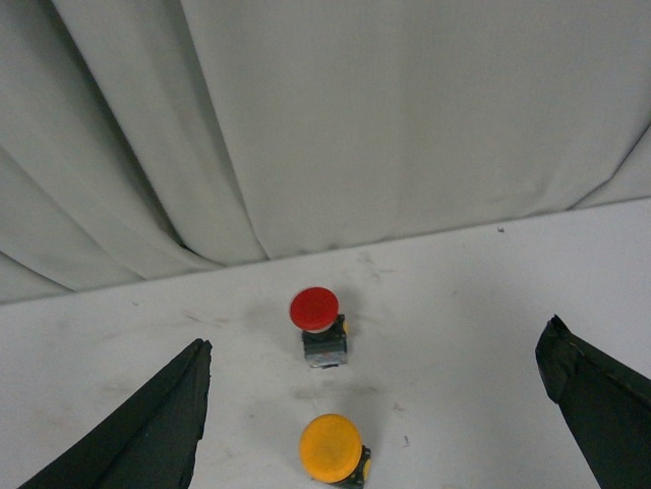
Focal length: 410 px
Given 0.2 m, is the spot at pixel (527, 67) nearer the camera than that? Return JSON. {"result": false}
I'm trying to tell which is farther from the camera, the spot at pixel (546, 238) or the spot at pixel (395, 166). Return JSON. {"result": "spot at pixel (546, 238)"}
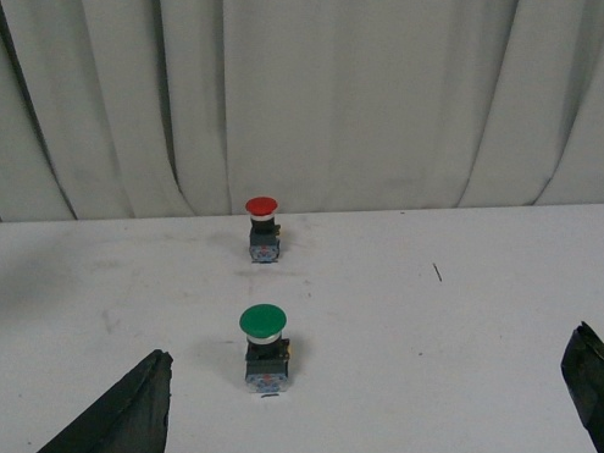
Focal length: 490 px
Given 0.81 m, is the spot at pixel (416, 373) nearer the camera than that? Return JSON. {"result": true}
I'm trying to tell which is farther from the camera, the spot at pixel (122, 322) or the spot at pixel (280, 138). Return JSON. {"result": "spot at pixel (280, 138)"}
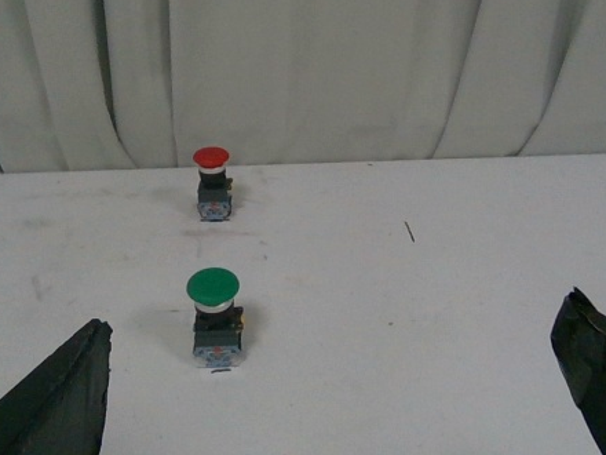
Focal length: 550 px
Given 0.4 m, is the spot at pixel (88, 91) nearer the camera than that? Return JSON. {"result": false}
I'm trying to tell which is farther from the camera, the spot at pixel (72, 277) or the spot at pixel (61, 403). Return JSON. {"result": "spot at pixel (72, 277)"}
